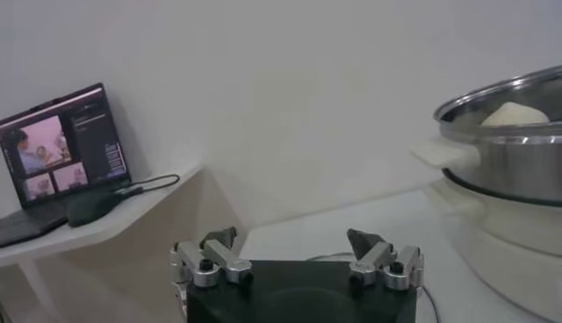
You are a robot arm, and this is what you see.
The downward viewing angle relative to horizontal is 14 degrees.
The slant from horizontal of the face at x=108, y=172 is 78 degrees.
